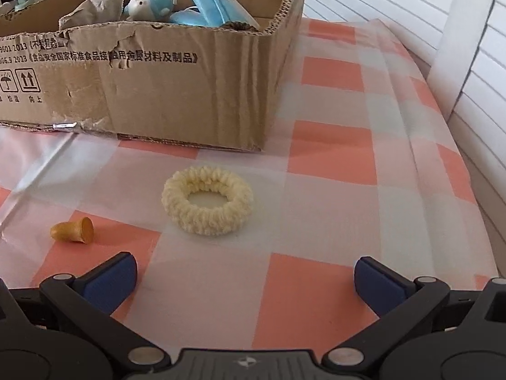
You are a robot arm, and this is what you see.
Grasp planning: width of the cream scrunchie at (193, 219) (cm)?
The cream scrunchie at (193, 219) has a width of 4.7 cm.
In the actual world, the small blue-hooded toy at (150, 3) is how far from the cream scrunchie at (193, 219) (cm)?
Measured in 3D, the distance from the small blue-hooded toy at (150, 3) to the cream scrunchie at (193, 219) is 26.2 cm.
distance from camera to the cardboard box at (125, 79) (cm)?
The depth of the cardboard box at (125, 79) is 18.0 cm.
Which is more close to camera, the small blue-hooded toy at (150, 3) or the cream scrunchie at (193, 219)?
Comparing the small blue-hooded toy at (150, 3) with the cream scrunchie at (193, 219), the nearer to the camera is the cream scrunchie.
